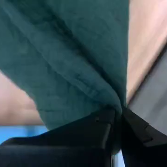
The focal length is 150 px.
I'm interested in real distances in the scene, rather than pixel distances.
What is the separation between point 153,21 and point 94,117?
0.183 m

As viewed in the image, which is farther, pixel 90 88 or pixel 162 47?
pixel 162 47

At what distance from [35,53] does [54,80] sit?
0.035 metres

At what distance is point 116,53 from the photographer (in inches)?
4.92

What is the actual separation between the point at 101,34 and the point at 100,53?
0.64 inches

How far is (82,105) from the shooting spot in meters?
0.127

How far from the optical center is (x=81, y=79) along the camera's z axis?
0.409 feet

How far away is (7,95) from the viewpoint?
0.204 m

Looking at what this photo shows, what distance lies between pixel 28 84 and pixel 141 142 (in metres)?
0.138

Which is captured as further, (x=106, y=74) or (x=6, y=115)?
(x=6, y=115)

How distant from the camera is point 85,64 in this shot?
0.126 meters

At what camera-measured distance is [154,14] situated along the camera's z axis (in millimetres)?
193

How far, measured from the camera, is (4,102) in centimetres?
20.9

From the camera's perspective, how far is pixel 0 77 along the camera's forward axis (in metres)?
0.187

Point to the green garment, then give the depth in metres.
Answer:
[110, 104], 0.100 metres

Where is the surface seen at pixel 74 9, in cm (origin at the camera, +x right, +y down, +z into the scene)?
(-0.8, -6.3, 13.1)

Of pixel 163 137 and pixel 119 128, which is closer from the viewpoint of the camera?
pixel 163 137

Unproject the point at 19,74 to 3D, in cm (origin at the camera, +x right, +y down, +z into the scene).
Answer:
(-6.7, -1.0, 16.6)
